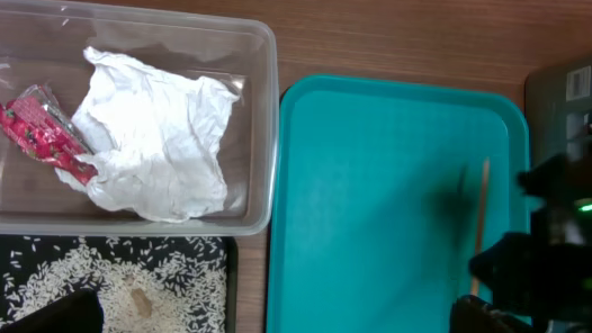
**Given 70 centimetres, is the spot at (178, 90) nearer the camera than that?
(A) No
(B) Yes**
(B)

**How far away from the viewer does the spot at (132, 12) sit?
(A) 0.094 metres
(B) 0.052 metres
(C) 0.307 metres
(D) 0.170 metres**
(C)

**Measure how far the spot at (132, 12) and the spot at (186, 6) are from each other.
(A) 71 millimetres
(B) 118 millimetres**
(B)

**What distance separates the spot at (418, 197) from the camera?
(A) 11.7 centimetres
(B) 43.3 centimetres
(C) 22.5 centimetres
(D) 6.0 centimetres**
(B)

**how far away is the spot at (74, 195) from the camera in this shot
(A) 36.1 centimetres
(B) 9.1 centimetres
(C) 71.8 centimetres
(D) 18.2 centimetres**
(A)

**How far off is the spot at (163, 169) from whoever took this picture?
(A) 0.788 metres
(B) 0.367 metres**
(B)

